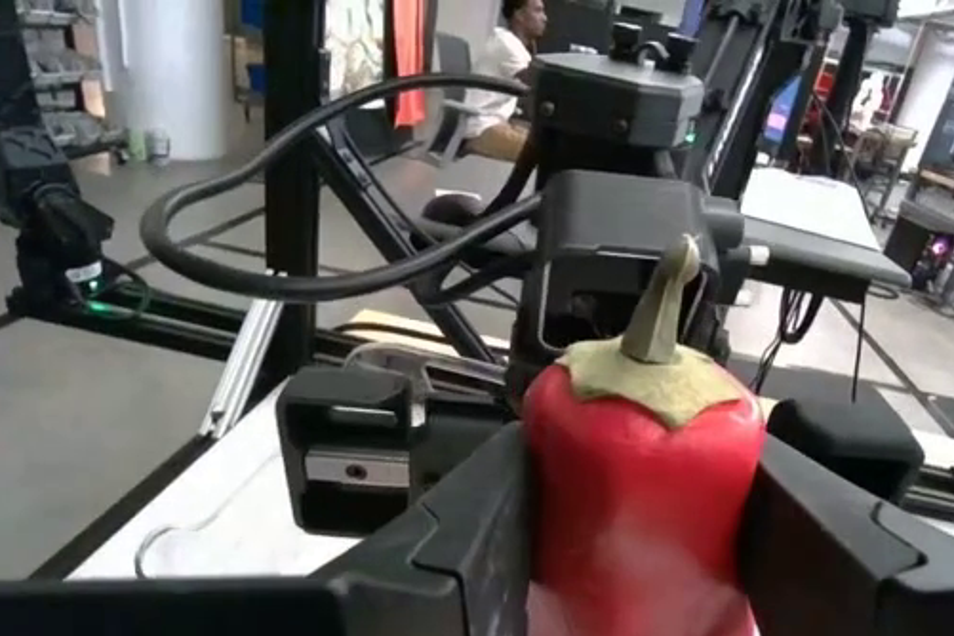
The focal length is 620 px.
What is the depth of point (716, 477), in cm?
8.6
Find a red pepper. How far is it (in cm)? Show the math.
Location: (640, 612)
Endpoints: (541, 489), (749, 489)
Size in pixels = 749 - 541 = 208 px
Actual size ≈ 3.0 cm
Depth = focal length × actual size / size in pixels = 620 × 3.0 / 208 = 8.9 cm
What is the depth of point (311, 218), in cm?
53.0
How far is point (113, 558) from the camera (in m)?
0.379
